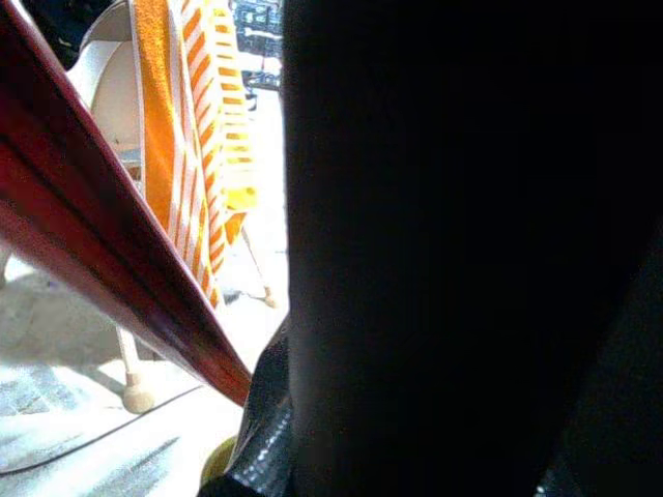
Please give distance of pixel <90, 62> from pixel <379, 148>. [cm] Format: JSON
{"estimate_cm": 98.4}
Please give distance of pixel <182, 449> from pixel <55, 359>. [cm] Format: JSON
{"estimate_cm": 42.2}
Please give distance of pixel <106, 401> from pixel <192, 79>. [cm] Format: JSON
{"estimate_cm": 75.6}
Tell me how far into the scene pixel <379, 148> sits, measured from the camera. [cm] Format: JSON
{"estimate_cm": 5.2}
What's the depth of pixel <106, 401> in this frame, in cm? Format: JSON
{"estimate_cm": 97.4}
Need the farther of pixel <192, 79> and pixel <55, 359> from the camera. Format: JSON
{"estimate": "pixel <55, 359>"}
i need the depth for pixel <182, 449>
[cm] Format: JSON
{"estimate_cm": 90.9}
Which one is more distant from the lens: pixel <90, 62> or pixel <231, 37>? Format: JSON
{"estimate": "pixel <231, 37>"}
